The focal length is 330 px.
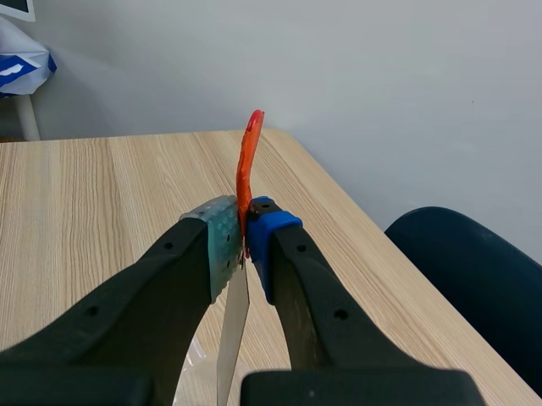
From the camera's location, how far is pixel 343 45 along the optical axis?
661 millimetres

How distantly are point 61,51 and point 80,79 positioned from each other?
6.8 cm

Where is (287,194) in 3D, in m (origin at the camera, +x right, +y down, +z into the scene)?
(0.020, -0.011, 0.603)

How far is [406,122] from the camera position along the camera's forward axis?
73.0 centimetres

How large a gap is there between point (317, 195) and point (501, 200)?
0.508m

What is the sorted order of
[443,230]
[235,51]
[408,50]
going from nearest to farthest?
[443,230] < [408,50] < [235,51]

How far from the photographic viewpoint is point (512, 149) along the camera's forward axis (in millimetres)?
721

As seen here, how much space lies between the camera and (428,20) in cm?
61.1

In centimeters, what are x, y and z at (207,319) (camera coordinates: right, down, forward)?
(-8.0, 13.8, 38.5)

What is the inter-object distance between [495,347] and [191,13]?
78.5cm

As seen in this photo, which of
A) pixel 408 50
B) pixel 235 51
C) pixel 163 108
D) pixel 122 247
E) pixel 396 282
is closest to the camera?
pixel 122 247

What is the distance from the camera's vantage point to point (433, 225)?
52.9cm

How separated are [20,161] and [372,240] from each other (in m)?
0.595

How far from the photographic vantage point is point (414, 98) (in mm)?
697

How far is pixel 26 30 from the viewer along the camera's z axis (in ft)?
2.429

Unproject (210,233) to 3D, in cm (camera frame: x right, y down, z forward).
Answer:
(-2.0, 1.0, 10.3)

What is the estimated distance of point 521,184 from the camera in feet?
2.518

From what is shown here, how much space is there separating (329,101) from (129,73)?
1.527ft

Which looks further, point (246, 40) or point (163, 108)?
point (163, 108)

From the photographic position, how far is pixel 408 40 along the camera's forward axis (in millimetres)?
636

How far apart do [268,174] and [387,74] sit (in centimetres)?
32.4

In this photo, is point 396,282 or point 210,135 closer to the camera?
point 396,282

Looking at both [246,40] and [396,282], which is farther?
[246,40]
